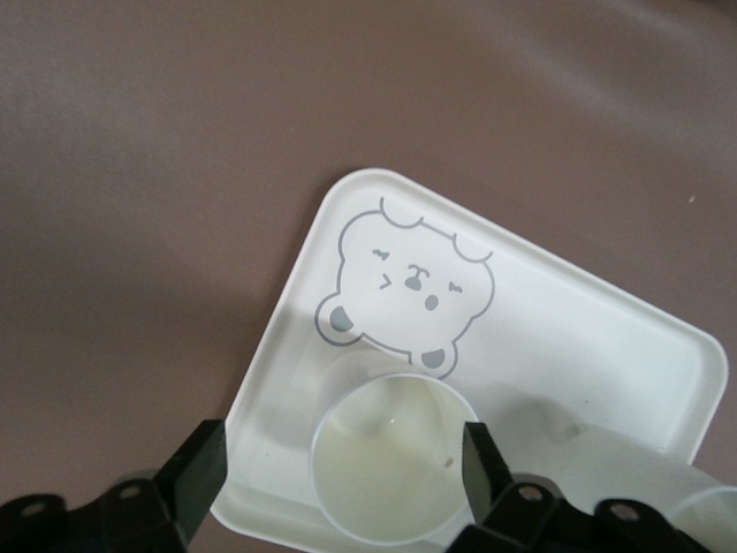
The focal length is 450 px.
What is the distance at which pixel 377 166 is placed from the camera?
0.260 meters

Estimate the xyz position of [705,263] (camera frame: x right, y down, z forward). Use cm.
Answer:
(23.6, -1.3, 31.3)

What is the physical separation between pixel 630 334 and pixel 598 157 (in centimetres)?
12.1

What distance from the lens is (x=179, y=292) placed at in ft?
0.797

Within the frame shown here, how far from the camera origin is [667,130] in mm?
297

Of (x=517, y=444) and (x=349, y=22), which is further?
(x=517, y=444)

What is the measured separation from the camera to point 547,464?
0.297 meters

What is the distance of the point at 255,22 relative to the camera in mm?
240

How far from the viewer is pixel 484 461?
0.125m

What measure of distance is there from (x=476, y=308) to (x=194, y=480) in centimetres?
19.3

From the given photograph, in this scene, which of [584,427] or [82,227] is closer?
[82,227]

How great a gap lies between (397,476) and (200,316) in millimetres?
137

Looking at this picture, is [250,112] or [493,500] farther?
[250,112]

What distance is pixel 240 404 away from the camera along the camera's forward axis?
246 millimetres

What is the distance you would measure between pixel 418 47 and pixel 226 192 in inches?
5.48

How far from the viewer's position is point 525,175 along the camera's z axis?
279mm

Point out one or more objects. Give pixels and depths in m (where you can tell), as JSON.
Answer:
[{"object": "cream tray", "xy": [599, 334], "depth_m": 0.296}, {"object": "white cup", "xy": [392, 467]}]

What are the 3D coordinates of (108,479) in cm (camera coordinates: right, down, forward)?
(-14.5, 10.9, 24.3)
